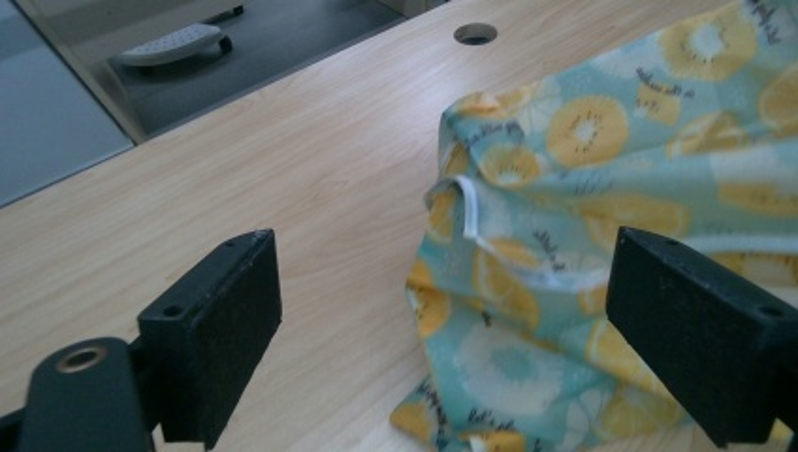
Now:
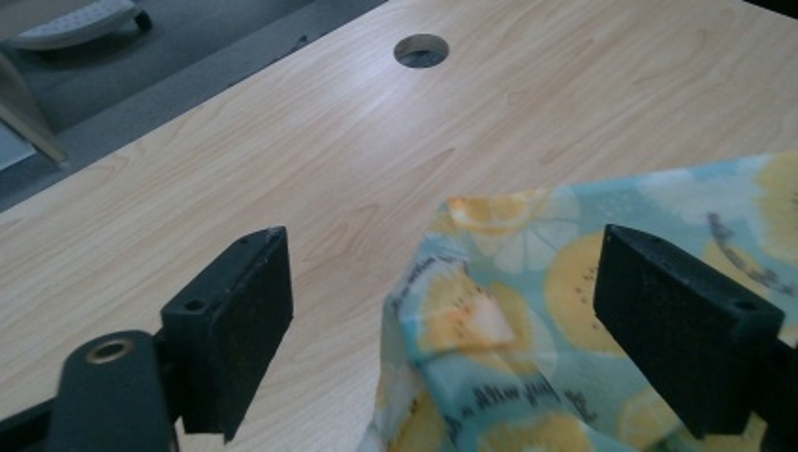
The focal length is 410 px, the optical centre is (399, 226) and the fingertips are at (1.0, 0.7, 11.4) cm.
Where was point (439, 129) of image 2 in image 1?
[487, 84]
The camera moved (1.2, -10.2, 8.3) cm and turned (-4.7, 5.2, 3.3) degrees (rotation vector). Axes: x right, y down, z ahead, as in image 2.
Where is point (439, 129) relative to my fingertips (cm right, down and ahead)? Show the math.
In image 1: (487, 84)
Lens distortion: small
Corrected for the turn = (487, 84) rotated by (4.7, -5.2, -3.3) degrees = (442, 44)
Parallax in y = 44 - 129 = -85 px
Pixels from centre = 44 - 226 = -182 px
Depth = (focal length * move down - pixels from centre * move ahead) / parallax = (410 * (-10.2) - (-182) * 8.3) / (-85) = (-4182 - (-1510.6)) / (-85) = -2671.4 / (-85) = 31.4 cm
Right of the camera = (x - centre x) * depth / focal length = (439 - 399) * 31.4 / 410 = 3.1 cm
Down from the camera = (y - centre y) * depth / focal length = (129 - 226) * 31.4 / 410 = -7.4 cm
Offset = (right, down, depth) - fingertips = (3.1, -7.4, 31.4) - (1.0, 0.7, 11.4) = (2.1, -8.1, 20.0) cm
Would closing now pinch that exact spot? no
